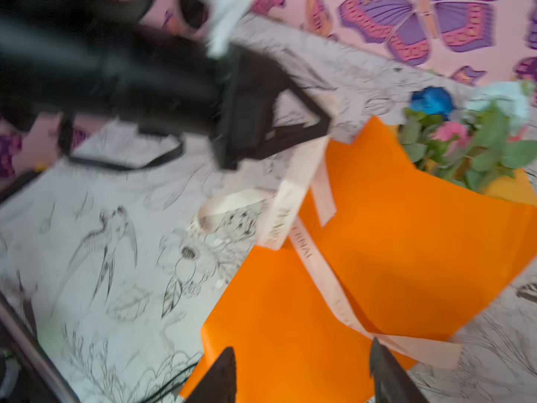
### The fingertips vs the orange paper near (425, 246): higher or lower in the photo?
lower

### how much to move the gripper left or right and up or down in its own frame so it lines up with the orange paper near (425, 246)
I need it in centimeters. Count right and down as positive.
+15.3, +8.1

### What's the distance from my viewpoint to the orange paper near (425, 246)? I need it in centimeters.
30.9

